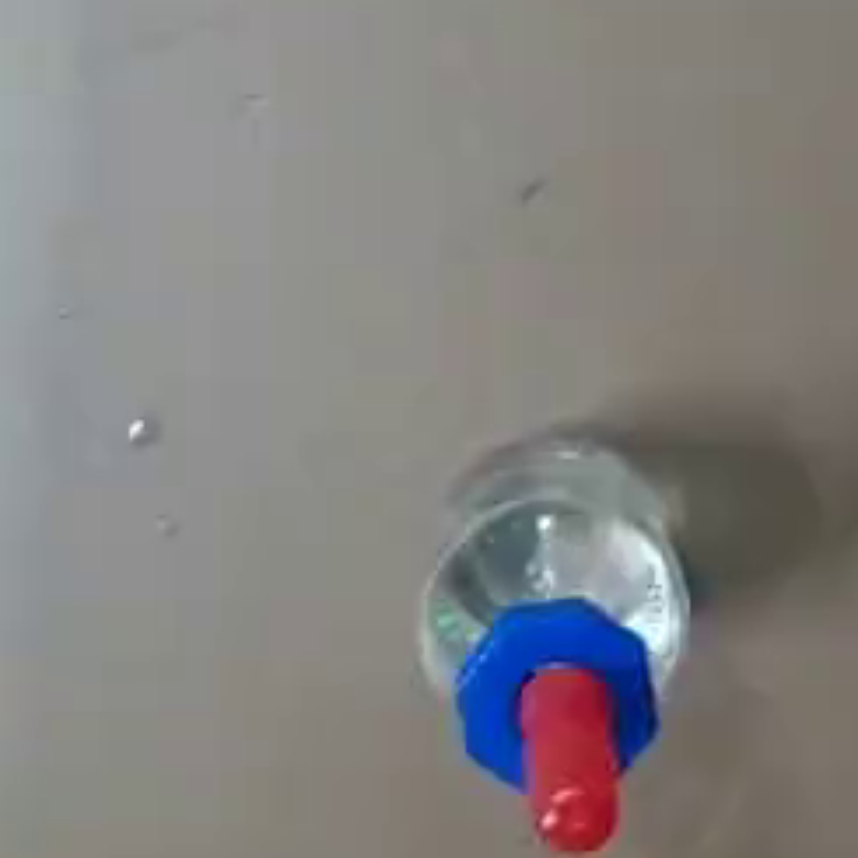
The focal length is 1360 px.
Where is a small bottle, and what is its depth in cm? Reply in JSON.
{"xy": [555, 618], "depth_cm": 23.7}
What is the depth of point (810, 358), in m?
0.330
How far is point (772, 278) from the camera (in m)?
0.325
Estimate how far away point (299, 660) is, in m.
0.348
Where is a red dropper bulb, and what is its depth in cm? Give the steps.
Pixel: (569, 733)
Edges: (527, 764), (618, 754)
Size in pixels = sqrt((618 - 527)^2 + (764 - 754)^2) = 92 px
Real size ≈ 1.4 cm
Distance from the camera = focal length * real size / size in pixels = 1360 * 1.4 / 92 = 20.7 cm
